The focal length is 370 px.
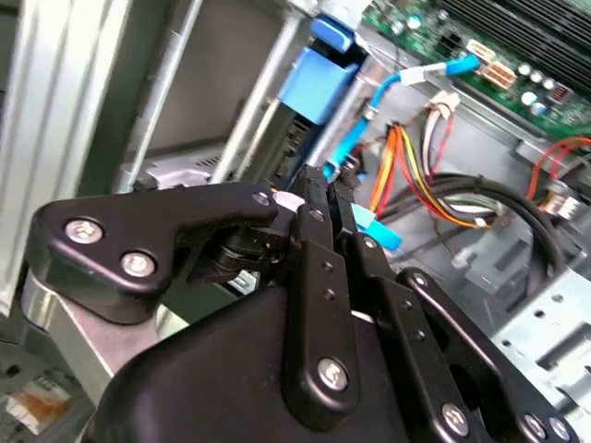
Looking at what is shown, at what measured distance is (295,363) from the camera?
64 mm

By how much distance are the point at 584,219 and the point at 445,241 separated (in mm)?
100

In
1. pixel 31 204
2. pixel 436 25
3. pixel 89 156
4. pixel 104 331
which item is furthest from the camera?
pixel 31 204

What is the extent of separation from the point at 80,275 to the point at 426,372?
69 mm

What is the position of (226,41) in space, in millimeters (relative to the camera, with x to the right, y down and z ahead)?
(-44, -117, 238)

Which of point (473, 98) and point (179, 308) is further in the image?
point (473, 98)

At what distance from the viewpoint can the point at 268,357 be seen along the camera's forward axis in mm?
68

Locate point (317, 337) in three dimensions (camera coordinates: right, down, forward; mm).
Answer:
(4, 22, 69)

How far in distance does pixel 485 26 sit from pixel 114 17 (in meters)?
0.329

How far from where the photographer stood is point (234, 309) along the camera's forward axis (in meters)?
0.075

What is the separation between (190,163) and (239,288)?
96mm

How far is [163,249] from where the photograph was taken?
0.074 metres

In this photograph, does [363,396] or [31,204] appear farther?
[31,204]

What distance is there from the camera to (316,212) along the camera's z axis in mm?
124

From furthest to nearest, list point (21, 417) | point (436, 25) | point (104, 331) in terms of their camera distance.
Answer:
point (21, 417)
point (436, 25)
point (104, 331)

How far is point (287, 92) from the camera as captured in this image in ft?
0.544

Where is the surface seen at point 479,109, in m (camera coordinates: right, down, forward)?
(0.141, -0.084, 0.275)

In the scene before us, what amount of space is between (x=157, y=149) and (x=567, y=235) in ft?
0.856

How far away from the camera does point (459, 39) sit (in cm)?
24.8

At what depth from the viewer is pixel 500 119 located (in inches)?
10.74

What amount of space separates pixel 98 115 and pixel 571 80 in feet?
0.949

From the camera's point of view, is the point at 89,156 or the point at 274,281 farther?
the point at 89,156

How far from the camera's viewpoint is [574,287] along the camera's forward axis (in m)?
0.149
